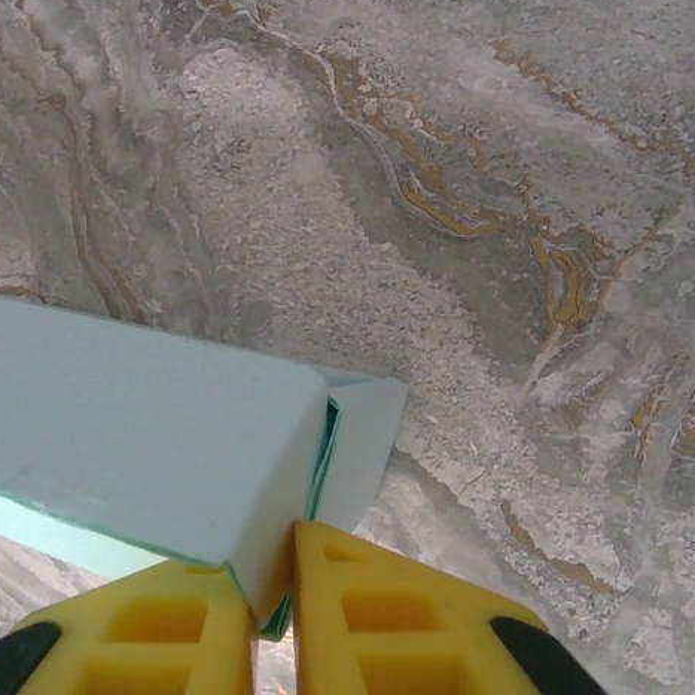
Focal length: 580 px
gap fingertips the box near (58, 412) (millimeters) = 43
